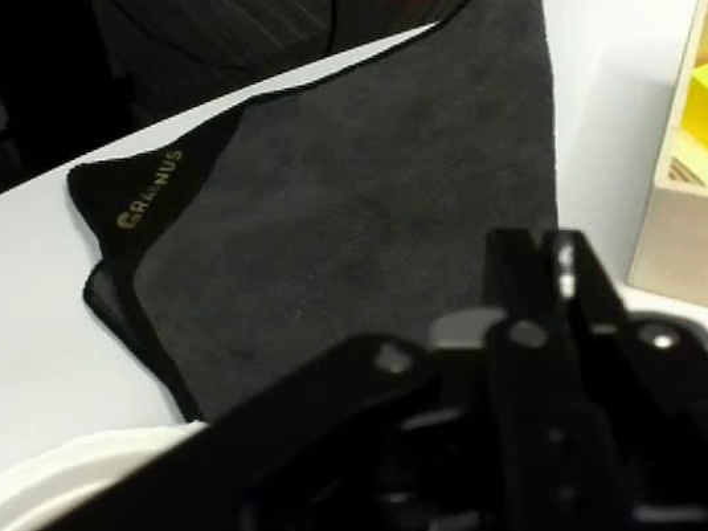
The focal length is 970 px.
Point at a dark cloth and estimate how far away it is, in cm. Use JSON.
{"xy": [291, 228], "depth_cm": 40.6}
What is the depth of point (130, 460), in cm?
28.7
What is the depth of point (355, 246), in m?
0.400
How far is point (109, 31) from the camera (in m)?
1.737
